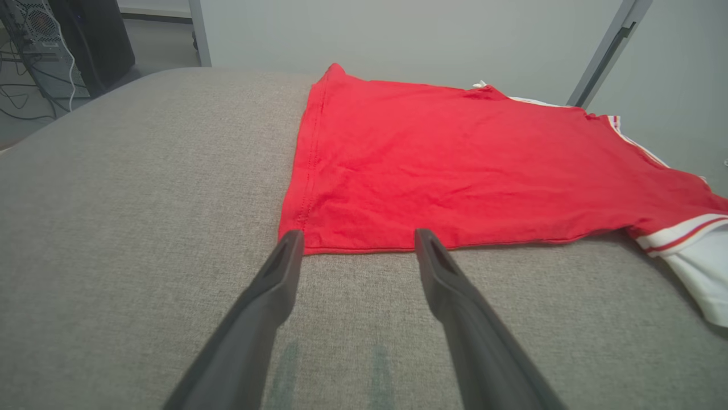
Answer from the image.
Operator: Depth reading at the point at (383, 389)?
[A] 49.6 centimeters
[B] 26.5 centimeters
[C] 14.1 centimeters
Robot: C
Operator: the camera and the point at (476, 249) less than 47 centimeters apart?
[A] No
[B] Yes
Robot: B
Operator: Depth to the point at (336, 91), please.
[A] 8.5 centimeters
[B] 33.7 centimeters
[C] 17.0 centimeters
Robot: B
